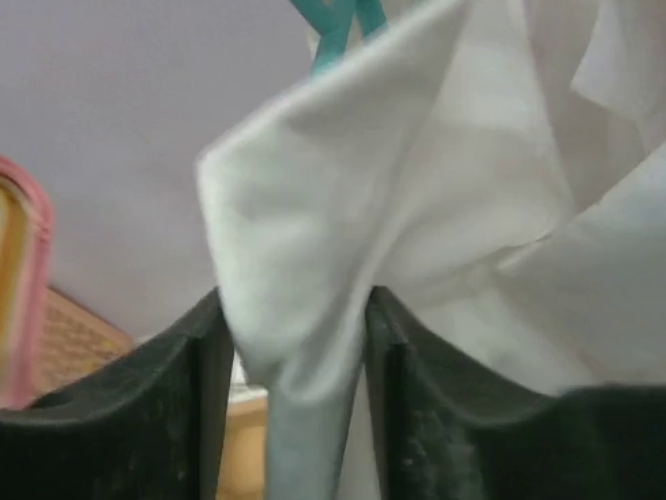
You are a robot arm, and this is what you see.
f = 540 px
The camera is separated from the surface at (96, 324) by thirty-two inches.
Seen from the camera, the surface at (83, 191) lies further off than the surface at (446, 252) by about seventeen inches.
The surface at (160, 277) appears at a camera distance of twenty-nine inches.
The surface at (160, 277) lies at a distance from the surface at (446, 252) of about twenty-five inches.
